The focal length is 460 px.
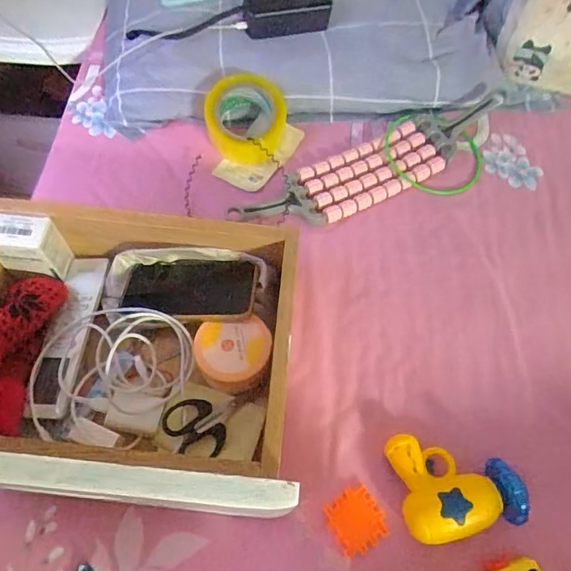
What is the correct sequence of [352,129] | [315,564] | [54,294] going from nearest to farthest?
1. [315,564]
2. [54,294]
3. [352,129]

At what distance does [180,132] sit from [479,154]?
1.345ft

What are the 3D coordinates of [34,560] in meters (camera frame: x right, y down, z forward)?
(-0.236, 0.258, 0.429)

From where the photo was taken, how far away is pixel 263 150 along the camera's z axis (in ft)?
2.009

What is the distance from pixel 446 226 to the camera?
0.616 metres

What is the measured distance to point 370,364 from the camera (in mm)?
550

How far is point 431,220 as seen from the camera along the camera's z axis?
621 mm

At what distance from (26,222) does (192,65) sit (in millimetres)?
370

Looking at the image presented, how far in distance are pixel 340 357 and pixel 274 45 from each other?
1.544 feet

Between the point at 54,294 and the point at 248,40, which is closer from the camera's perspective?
the point at 54,294

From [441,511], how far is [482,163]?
1.403ft

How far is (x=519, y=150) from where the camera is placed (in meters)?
0.586

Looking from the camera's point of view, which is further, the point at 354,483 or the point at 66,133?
the point at 66,133

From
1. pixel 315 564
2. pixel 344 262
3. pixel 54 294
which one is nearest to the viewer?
pixel 315 564

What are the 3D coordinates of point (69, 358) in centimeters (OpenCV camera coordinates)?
(-22.6, 7.7, 48.0)

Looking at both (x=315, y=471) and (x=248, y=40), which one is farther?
(x=248, y=40)

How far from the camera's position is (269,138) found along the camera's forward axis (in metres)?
0.605

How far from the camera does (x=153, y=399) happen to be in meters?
0.477

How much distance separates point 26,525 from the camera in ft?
1.436

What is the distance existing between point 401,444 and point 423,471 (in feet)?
0.104

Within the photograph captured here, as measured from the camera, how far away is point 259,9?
2.165 ft

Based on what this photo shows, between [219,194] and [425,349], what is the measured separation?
1.122 feet

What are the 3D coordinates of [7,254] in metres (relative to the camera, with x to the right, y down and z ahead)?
(-0.295, -0.033, 0.486)
